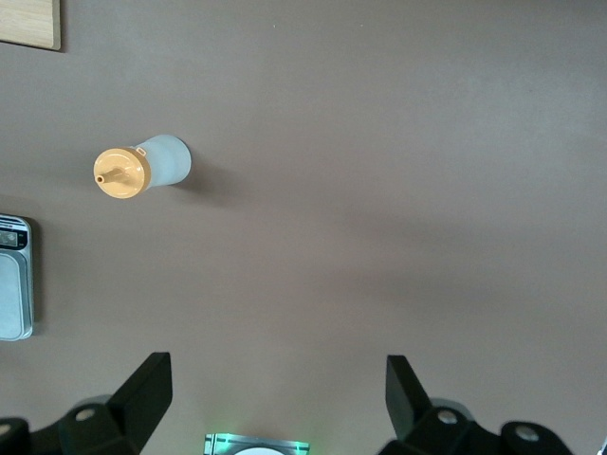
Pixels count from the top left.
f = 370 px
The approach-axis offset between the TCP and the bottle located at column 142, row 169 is 0.234m.
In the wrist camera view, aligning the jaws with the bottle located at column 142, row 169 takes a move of 0.158m to the left and 0.096m up.
